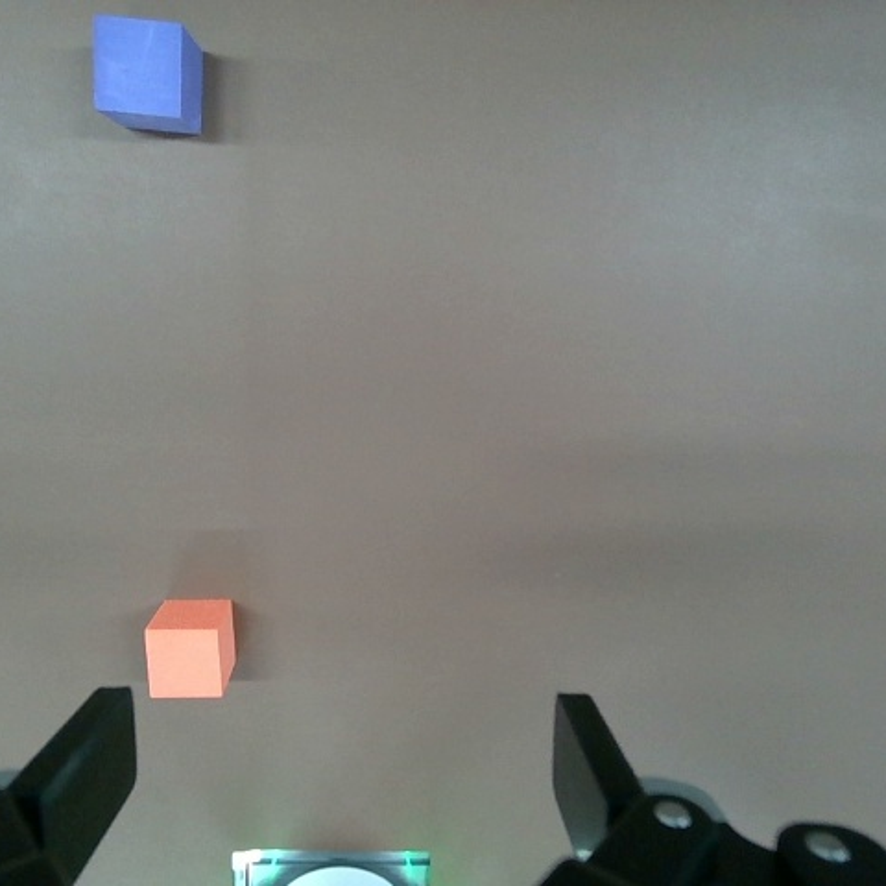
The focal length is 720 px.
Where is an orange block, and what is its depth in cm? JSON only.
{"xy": [187, 650], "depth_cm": 58.7}
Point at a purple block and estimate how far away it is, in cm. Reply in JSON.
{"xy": [144, 76], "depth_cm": 48.5}
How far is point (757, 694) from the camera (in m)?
0.686
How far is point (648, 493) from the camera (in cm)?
63.3
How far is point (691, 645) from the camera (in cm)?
67.0
